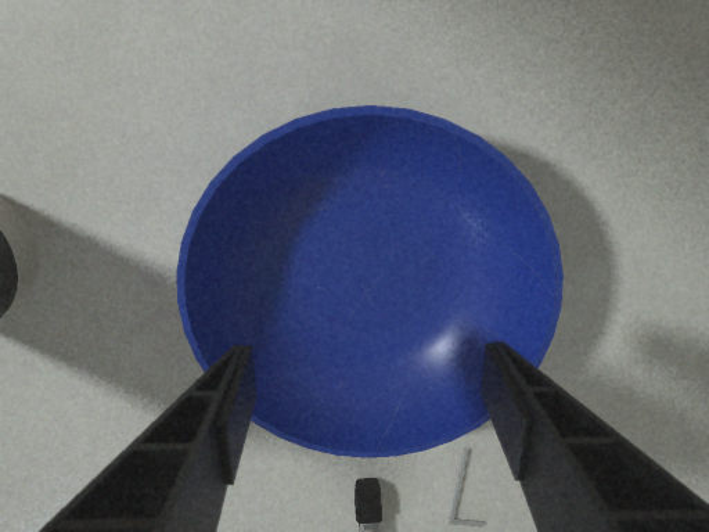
### Say the depth of the bowl at (x=369, y=276).
About 23.2cm

### What's nearer the camera in this picture, the plug at (x=369, y=504) or the spot at (x=651, y=180)?
The spot at (x=651, y=180)

### The hex key at (x=456, y=498) — depth?
About 27.9cm

### Compute the norm of the vector from the hex key at (x=456, y=498) to the plug at (x=369, y=504).
About 4.8cm

### the depth at the spot at (x=414, y=99)?
About 20.8cm

### What is the distance between the camera and the spot at (x=128, y=191)?
About 22.4cm

